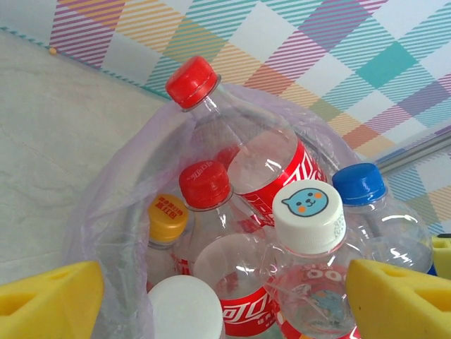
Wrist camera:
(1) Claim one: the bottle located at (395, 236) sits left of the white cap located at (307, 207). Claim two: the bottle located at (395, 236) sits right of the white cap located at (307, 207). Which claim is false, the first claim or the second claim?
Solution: the first claim
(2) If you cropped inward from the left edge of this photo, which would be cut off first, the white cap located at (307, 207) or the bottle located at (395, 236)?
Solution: the white cap
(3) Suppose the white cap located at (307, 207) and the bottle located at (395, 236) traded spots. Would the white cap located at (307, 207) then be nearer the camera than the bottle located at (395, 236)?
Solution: no
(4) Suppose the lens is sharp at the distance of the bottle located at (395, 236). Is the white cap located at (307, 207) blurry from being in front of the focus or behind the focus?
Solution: in front of the focus
